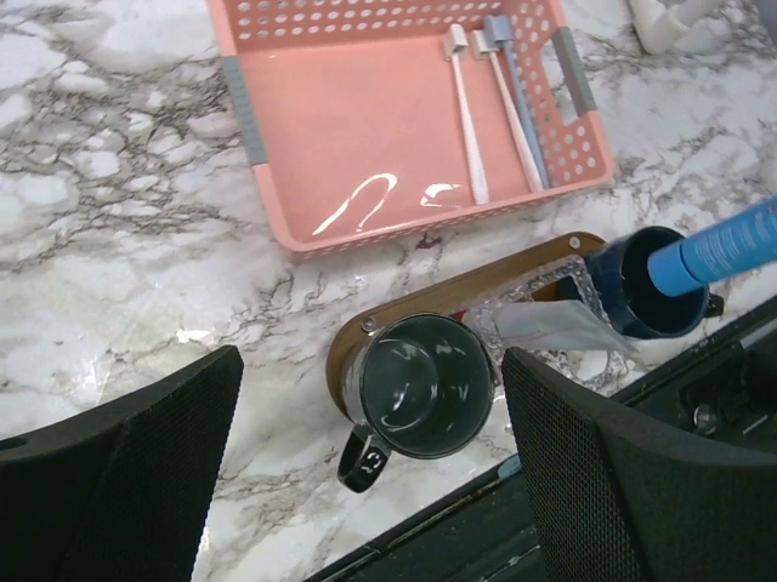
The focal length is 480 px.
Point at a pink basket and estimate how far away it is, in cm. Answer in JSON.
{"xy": [344, 81], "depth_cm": 43.4}
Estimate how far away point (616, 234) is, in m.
0.503
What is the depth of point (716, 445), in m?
0.074
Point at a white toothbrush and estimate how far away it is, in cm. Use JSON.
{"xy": [454, 41], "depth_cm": 44.9}
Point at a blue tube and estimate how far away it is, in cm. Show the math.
Position in the image: (737, 245)
Opposite edges: (709, 228), (731, 276)
Size in the image = √((731 - 709)² + (276 - 228)²) = 53 px
Real size ≈ 2.8 cm
Depth = focal length × real size / size in the image = 480 × 2.8 / 53 = 25.4 cm
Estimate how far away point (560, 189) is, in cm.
38.8
